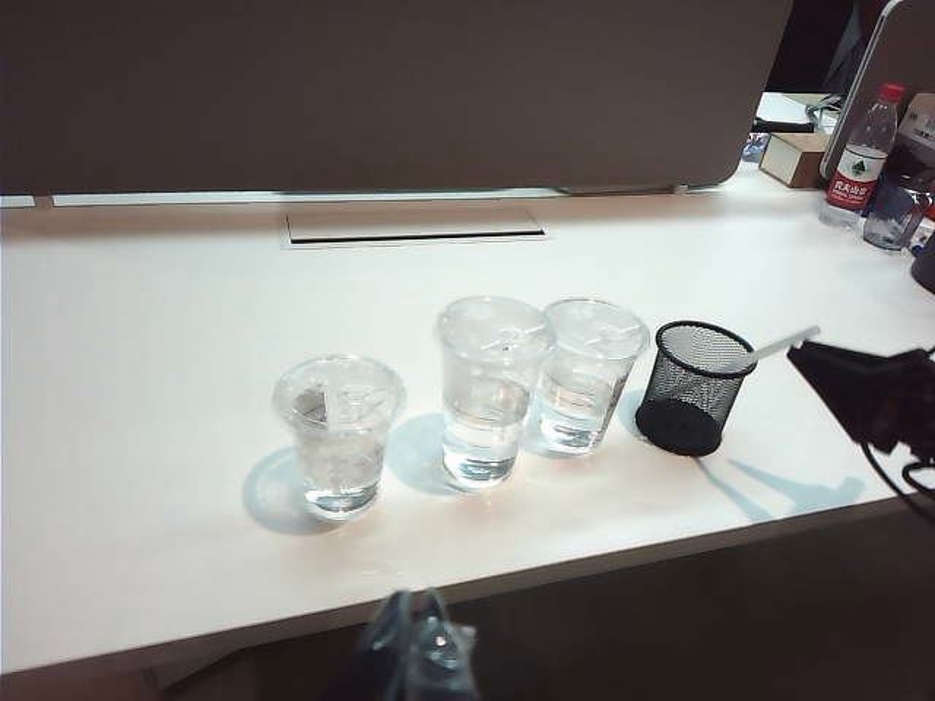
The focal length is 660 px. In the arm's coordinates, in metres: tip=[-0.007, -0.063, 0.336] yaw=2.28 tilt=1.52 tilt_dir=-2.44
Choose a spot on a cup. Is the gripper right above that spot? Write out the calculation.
Cup: at (339, 402)
Where the gripper would land: below the picture
Error right in the picture ≈ -0.084 m
Error up in the picture ≈ 0.352 m
Picture right, in the arm's axes = (cos(yaw), sin(yaw)) = (cos(2.28), sin(2.28)) = (-0.651, 0.759)
Picture up, in the arm's axes = (-sin(yaw), cos(yaw)) = (-0.759, -0.651)
Move = error right · picture right + error up · picture up = -0.084 · (-0.651, 0.759) + 0.352 · (-0.759, -0.651) = (-0.212, -0.293) m
Goal = tip + move = (-0.007, -0.063) + (-0.212, -0.293) = (-0.219, -0.356) m
Length of the move = √((-0.212)² + (-0.293)²) = 0.362 m
Lined up (within 0.02 m)? 0.362 ≥ 0.02, so no
